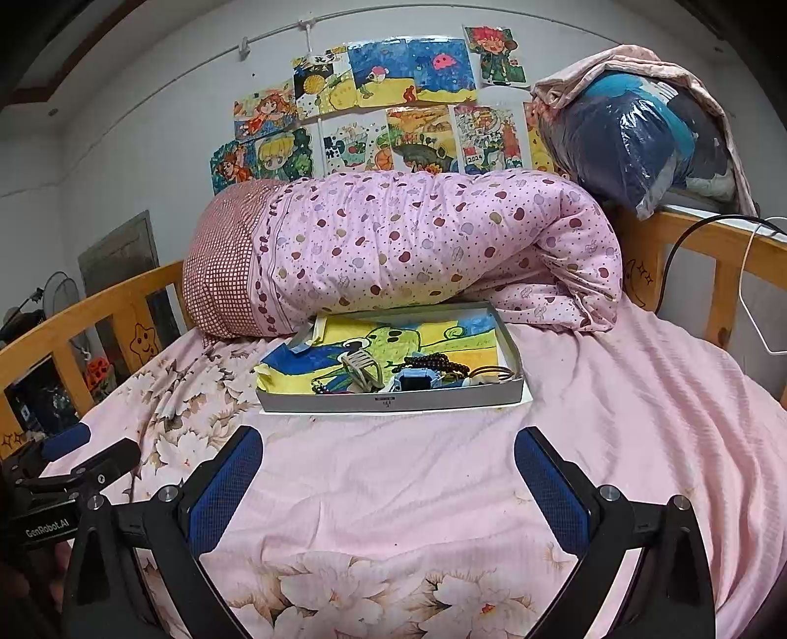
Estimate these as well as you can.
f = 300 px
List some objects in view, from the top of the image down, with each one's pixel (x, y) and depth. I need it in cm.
1. colorful drawing: [267, 112], 91.7 cm
2. colorful drawing: [420, 138], 97.4 cm
3. colorful drawing: [488, 139], 95.7 cm
4. colorful drawing: [361, 142], 98.7 cm
5. colorful drawing: [287, 156], 101.0 cm
6. colorful drawing: [541, 159], 97.1 cm
7. colorful drawing: [234, 162], 100.9 cm
8. pink rolled quilt: [264, 258], 51.4 cm
9. colorful drawing: [471, 342], 46.2 cm
10. dark bead bracelet: [438, 362], 36.3 cm
11. gray shallow box: [510, 392], 31.8 cm

